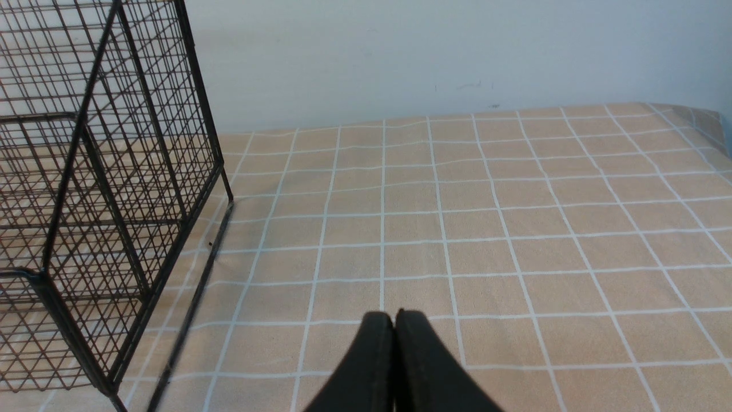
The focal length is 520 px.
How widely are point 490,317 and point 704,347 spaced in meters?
0.14

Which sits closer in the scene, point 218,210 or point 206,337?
point 206,337

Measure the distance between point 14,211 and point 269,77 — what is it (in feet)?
1.08

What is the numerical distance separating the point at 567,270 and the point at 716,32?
44.1 cm

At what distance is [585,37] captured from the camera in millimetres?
654

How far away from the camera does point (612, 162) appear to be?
56.7cm

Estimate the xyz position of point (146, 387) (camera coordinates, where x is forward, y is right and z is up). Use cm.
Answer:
(36.0, -15.9, -11.9)

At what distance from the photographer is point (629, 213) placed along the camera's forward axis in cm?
49.0

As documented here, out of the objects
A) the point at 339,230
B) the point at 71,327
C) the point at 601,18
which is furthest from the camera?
the point at 601,18

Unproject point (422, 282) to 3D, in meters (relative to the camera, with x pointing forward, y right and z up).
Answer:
(0.430, 0.038, -0.056)

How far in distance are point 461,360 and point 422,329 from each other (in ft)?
0.89

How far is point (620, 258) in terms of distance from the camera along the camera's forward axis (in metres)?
0.44

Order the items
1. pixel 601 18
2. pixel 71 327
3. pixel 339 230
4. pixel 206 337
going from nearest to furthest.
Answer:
1. pixel 71 327
2. pixel 206 337
3. pixel 339 230
4. pixel 601 18

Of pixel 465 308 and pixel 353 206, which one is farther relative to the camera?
pixel 353 206

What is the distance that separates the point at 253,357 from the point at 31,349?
0.17 meters

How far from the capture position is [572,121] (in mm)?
654

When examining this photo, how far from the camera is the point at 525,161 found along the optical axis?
583 mm

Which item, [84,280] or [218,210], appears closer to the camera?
[84,280]

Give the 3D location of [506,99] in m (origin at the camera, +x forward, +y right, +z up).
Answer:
(0.705, 0.175, 0.158)

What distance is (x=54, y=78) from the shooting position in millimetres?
638

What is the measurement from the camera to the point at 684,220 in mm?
476

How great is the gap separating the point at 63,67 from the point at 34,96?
0.05m

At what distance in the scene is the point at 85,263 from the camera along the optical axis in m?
0.46
